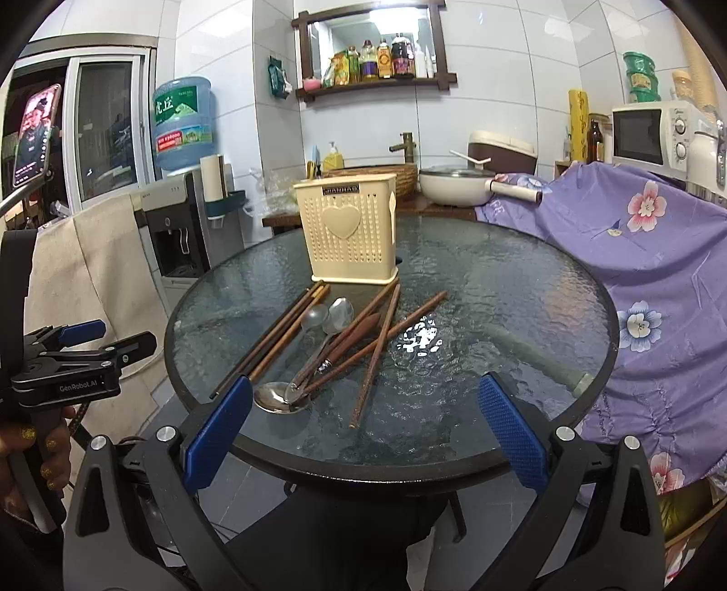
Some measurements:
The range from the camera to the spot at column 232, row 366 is twenty-eight centimetres.
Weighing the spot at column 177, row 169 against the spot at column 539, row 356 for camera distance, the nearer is the spot at column 539, row 356.
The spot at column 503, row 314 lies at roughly thirty-two centimetres from the camera.
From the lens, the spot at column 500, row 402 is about nine centimetres away.
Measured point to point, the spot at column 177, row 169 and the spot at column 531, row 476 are one hundred twenty-five centimetres apart.
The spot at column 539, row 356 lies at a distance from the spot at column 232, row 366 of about thirty-three centimetres.
